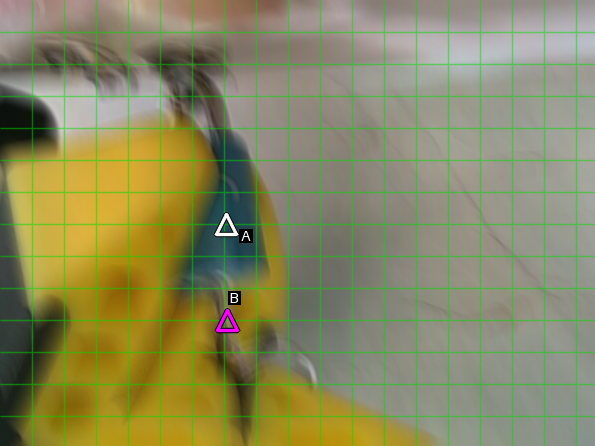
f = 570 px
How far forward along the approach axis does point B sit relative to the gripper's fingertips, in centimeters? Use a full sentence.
Projected onto the approach axis, the distance from the fingertips to point B comes to 1.1 cm.
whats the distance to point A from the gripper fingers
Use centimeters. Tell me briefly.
Point A sits 2.9 cm from the gripper's fingertips.
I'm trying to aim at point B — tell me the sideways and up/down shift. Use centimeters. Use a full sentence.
Relative to where the gripper currently aims, point B lies 0.2 cm left and 0.7 cm up.
